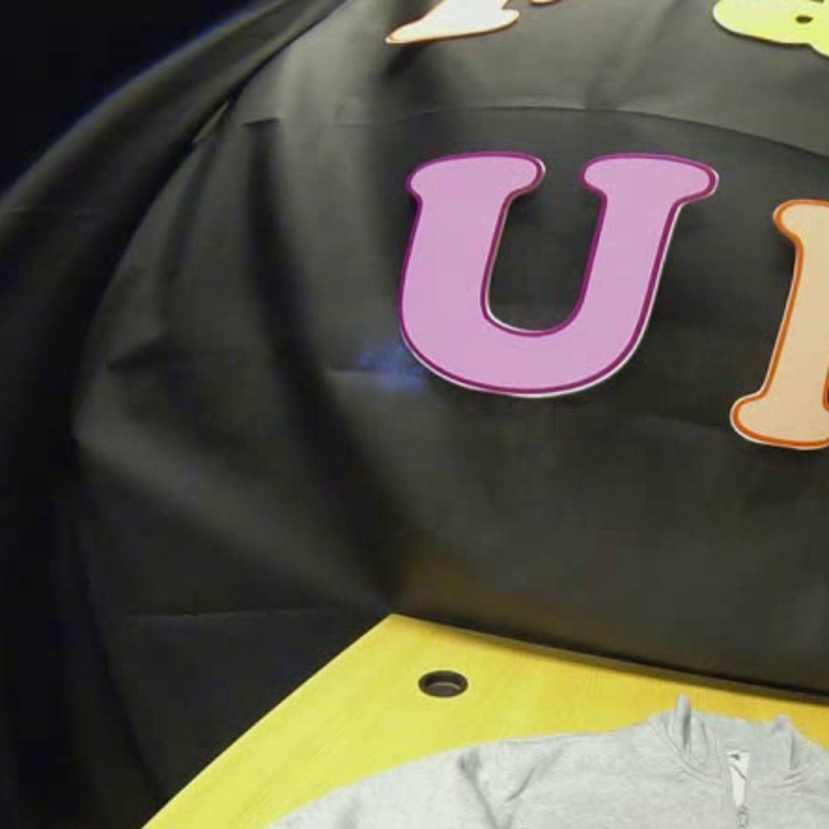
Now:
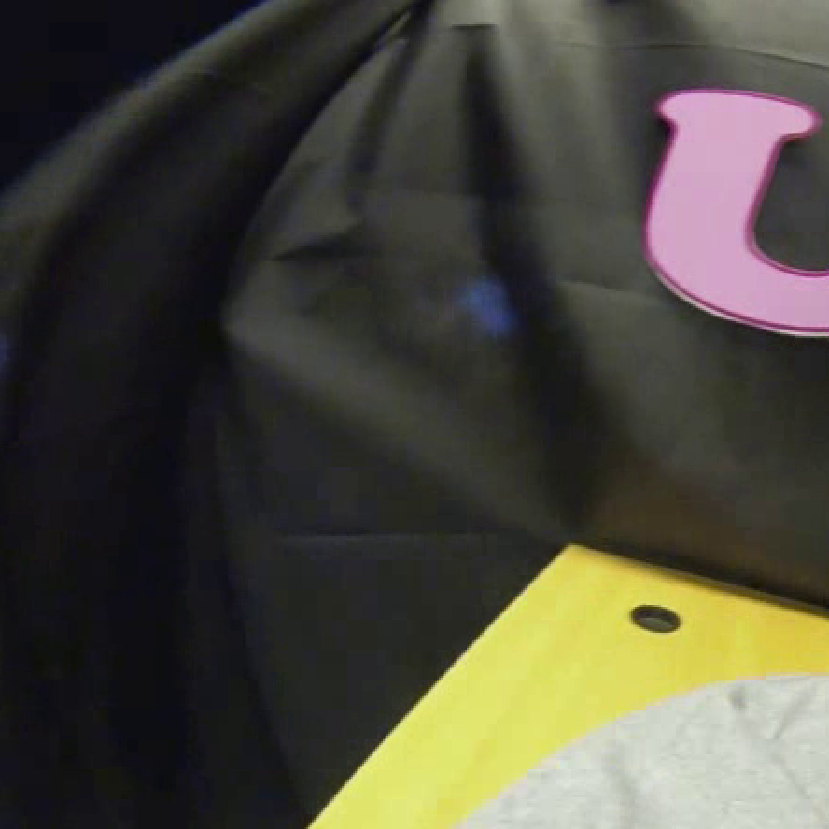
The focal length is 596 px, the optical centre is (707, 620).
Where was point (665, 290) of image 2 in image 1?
[419, 366]
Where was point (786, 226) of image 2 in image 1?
[519, 285]
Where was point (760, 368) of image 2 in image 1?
[514, 432]
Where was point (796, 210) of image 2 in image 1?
[527, 266]
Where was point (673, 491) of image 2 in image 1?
[456, 558]
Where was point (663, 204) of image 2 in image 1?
[412, 280]
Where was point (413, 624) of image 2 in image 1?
[257, 692]
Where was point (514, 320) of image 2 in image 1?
[299, 408]
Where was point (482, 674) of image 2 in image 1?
[270, 740]
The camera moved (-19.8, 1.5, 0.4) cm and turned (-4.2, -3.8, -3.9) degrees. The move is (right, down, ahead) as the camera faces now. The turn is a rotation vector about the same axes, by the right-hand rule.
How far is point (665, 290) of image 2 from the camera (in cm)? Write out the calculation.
Same point in image 1: (419, 366)
Lens distortion: too large to triangulate
Estimated depth ≈ 50.7 cm
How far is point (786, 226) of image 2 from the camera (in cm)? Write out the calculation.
Same point in image 1: (519, 285)
Lens distortion: too large to triangulate
Estimated depth ≈ 45.4 cm
